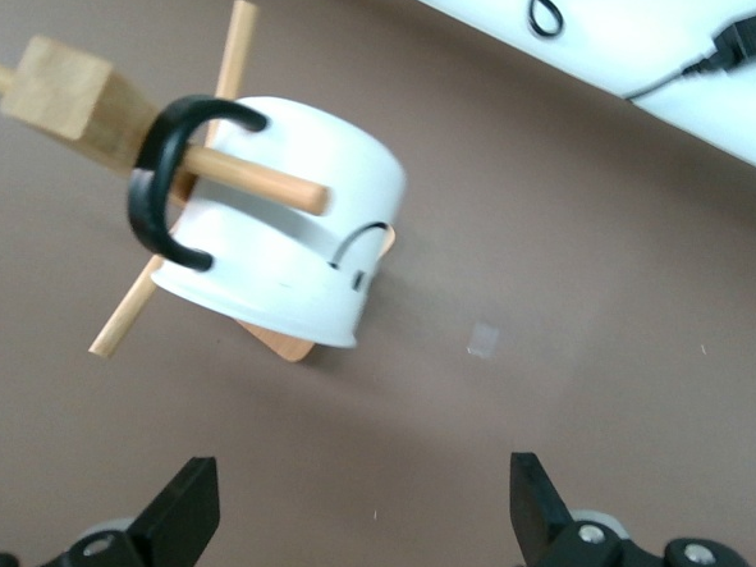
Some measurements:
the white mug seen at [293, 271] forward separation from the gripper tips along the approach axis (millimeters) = 32
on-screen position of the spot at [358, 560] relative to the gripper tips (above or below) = below
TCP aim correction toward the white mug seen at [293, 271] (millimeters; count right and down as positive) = [-30, -62]
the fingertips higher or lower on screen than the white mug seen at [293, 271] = lower
